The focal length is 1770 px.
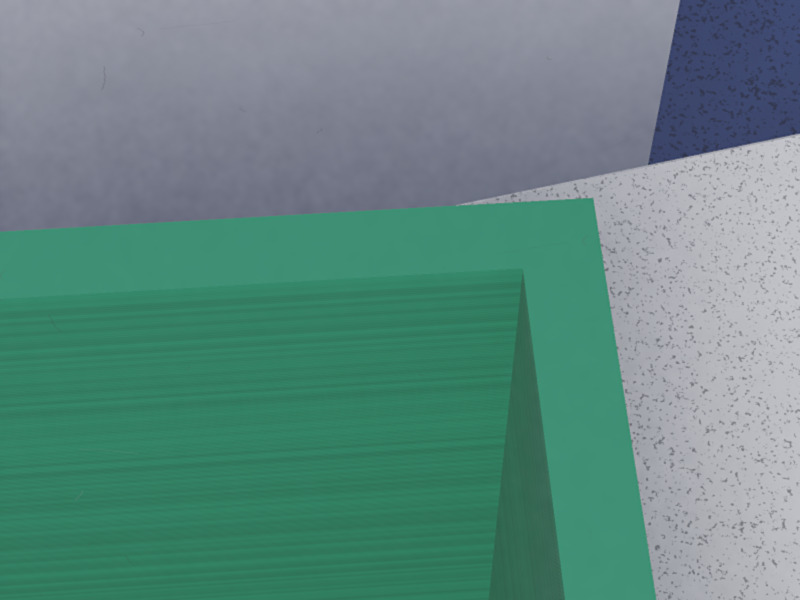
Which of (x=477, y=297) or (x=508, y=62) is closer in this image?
(x=477, y=297)

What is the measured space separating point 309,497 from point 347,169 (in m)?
0.684

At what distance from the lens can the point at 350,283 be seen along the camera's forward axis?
0.948ft

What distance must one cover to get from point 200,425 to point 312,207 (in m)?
0.730

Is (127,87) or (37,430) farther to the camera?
(127,87)

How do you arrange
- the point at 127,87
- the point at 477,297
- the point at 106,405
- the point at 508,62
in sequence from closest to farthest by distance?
the point at 477,297 → the point at 106,405 → the point at 127,87 → the point at 508,62

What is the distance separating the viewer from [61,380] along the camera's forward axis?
30.9 centimetres

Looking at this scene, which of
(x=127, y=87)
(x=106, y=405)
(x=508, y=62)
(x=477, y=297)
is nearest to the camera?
(x=477, y=297)

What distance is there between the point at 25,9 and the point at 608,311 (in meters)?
0.627

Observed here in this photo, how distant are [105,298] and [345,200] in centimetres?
76.8

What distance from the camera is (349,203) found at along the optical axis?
3.468 ft

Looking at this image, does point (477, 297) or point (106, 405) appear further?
point (106, 405)

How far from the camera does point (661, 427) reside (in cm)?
46.7

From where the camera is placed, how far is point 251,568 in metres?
0.381

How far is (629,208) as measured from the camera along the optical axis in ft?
1.656

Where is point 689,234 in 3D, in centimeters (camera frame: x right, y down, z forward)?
(8.2, -1.9, 50.0)

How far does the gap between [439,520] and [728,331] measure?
0.479ft

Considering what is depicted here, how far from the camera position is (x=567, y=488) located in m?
0.267

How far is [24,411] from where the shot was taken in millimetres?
317

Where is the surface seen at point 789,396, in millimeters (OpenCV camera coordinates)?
(104, 26, 472)

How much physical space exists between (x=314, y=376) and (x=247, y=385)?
0.012m

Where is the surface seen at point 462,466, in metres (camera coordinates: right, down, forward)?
(0.012, 0.033, 0.347)

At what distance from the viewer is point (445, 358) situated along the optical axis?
1.021ft
